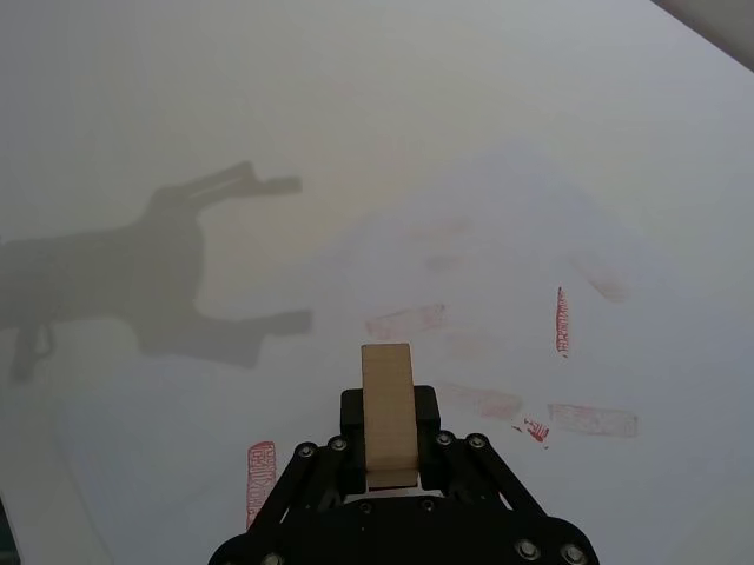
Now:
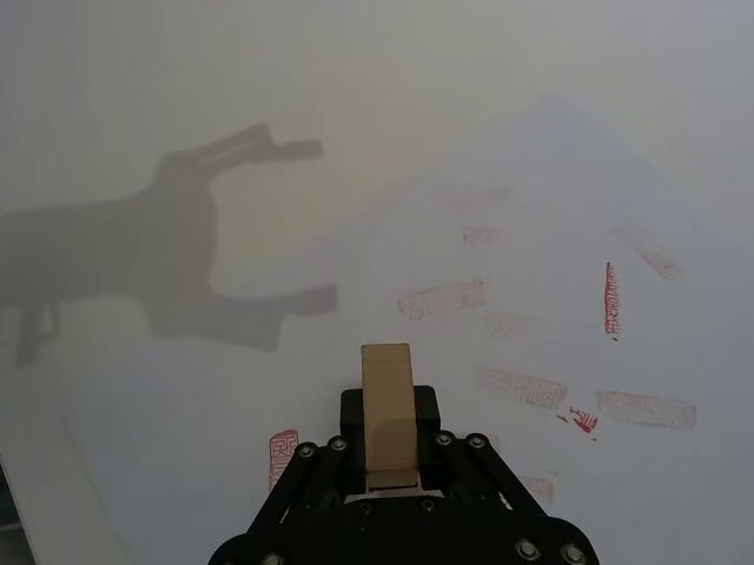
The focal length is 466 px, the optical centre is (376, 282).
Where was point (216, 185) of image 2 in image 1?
[203, 217]
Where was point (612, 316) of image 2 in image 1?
[562, 335]
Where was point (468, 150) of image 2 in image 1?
[433, 185]
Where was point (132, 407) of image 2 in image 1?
[119, 422]
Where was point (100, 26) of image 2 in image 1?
[101, 73]
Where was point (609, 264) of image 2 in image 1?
[561, 289]
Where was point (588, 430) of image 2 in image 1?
[540, 439]
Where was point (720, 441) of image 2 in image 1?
[659, 449]
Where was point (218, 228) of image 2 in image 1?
[204, 257]
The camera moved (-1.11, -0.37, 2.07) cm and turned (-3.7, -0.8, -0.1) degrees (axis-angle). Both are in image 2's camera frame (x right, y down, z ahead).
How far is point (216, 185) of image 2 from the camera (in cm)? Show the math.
Match in image 1: (203, 217)
Lens distortion: small
Without the rotation = (203, 217) rotated by (3.7, 0.8, 0.1) degrees = (209, 186)
Disparity in x = 209 - 216 = -7 px, too small to triangulate
Depth ≈ 24.9 cm
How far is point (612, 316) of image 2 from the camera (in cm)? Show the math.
Match in image 1: (562, 335)
Lens distortion: small
Without the rotation = (562, 335) rotated by (3.7, 0.8, 0.1) degrees = (569, 305)
Disparity in x = 569 - 612 = -43 px
Pixels from centre = 569 - 376 = 193 px
Depth = (focal length * move right - pixels from centre * move ahead) / disparity = (466 * (-1.11) - 193 * 2.07) / (-43) = (-517.26 - 399.51) / (-43) = -916.77 / (-43) = 21.3 cm
